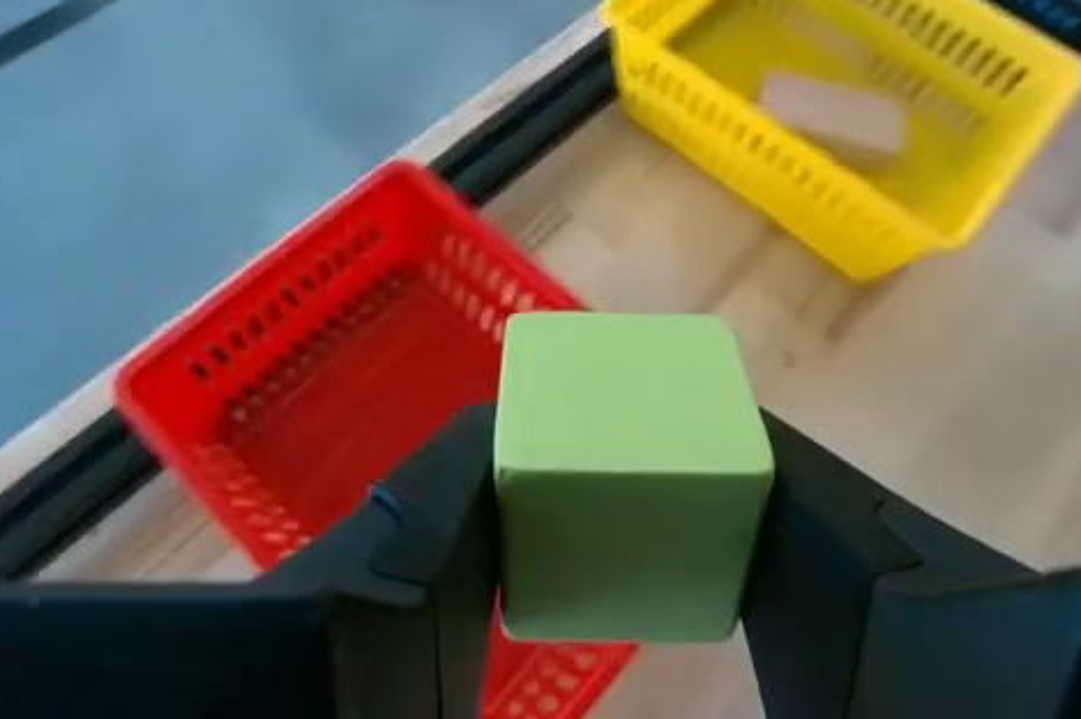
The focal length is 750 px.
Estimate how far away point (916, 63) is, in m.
0.320
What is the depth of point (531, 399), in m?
0.088
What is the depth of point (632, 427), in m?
0.084
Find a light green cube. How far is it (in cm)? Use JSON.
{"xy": [632, 464], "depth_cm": 8.0}
